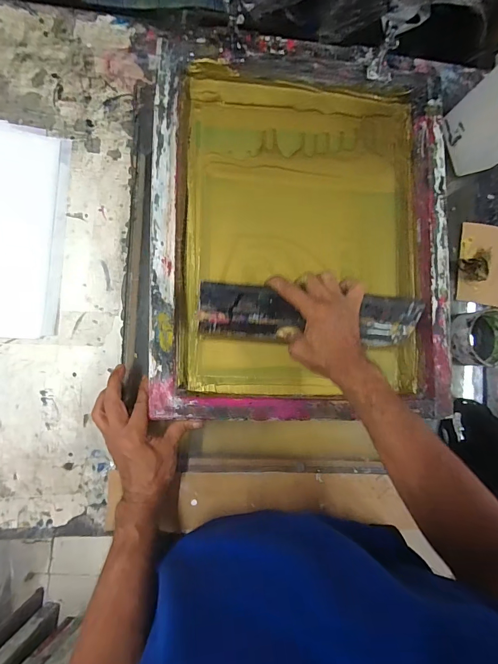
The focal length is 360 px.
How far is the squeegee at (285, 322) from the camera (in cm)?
46.7
